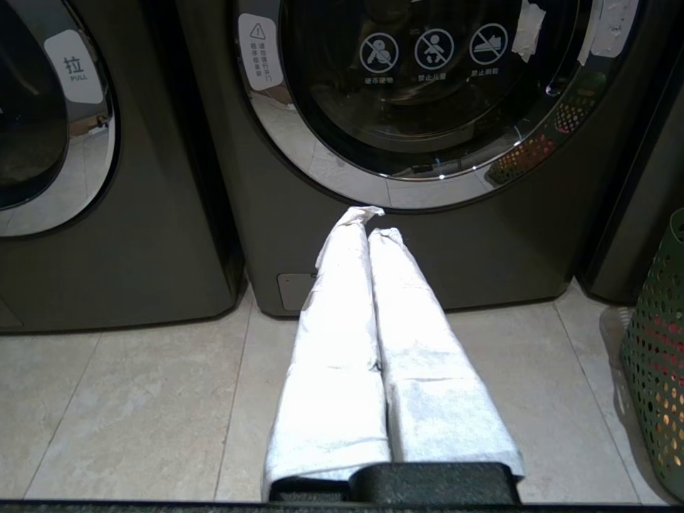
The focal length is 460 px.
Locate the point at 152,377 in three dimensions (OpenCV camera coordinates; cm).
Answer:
(-38.6, 24.5, 92.2)

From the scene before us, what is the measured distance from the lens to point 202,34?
614 mm

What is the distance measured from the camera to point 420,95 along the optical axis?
2.240 feet

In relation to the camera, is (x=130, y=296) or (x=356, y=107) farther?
(x=130, y=296)

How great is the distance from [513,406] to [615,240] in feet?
1.216

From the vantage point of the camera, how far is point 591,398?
842 mm

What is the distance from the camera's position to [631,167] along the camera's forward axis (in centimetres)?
81.8

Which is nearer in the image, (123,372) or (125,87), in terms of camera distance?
(125,87)

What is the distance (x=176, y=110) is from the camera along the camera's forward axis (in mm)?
708

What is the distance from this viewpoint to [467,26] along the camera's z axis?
2.044ft

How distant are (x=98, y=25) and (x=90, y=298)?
547mm

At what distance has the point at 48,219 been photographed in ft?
2.603

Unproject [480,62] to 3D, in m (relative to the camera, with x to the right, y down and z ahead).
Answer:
(0.192, -0.271, 0.655)

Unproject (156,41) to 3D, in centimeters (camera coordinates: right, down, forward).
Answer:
(-26.1, -30.2, 64.0)

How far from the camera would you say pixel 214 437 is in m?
0.825

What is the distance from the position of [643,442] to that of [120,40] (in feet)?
3.327

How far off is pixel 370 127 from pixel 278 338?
487mm

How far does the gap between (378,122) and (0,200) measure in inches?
25.76

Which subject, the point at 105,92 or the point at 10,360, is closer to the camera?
the point at 105,92

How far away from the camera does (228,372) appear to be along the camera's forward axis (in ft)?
3.032

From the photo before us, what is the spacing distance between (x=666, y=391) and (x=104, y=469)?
0.916 metres
